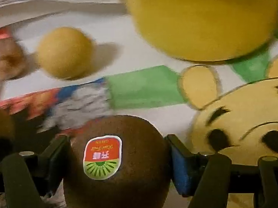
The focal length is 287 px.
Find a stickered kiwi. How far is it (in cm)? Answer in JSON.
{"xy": [117, 166], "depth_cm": 10.9}
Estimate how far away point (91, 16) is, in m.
0.413
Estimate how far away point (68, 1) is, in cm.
37.0
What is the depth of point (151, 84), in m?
0.281
